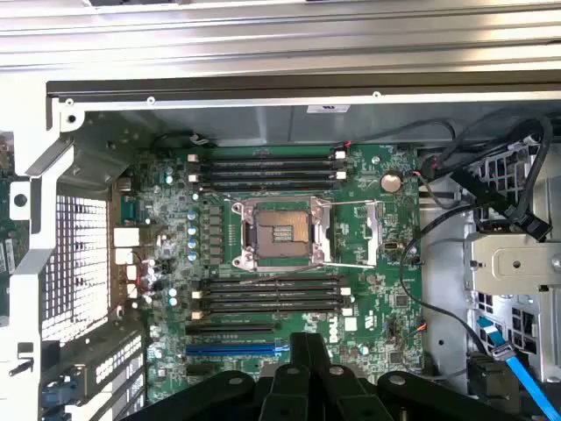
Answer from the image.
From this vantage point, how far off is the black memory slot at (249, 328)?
351 mm
